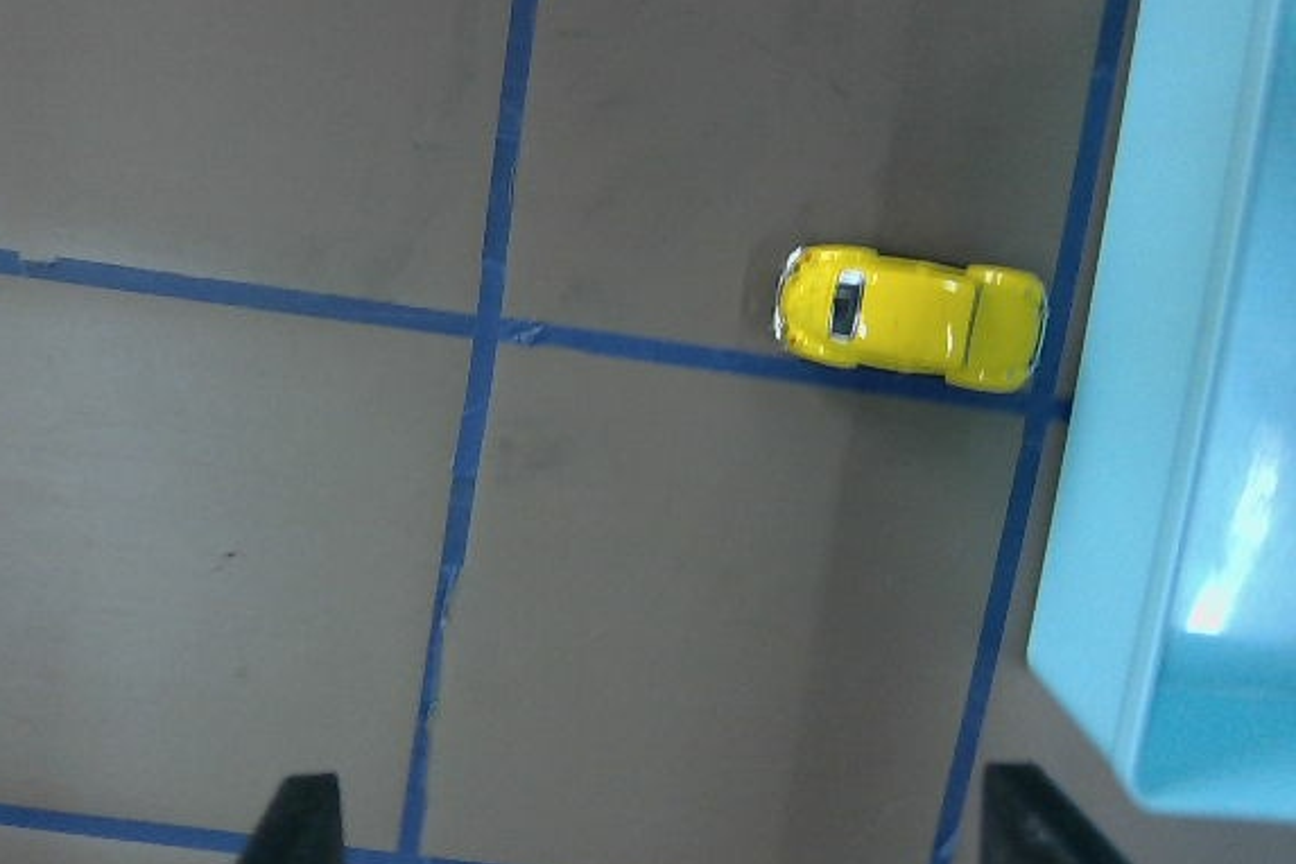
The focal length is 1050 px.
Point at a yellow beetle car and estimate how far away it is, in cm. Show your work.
Location: (908, 320)
Edges: (776, 294), (1042, 337)
Apparent span = √((1042 − 776)² + (337 − 294)²) = 269 px
Actual span ≈ 10.8 cm
Depth = focal length × actual span ÷ apparent span = 1050 × 10.8 ÷ 269 = 42.2 cm
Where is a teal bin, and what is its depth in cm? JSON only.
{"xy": [1138, 435], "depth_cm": 38.8}
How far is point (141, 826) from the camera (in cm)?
46.4
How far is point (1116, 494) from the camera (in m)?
0.400
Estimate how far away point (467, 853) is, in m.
0.469
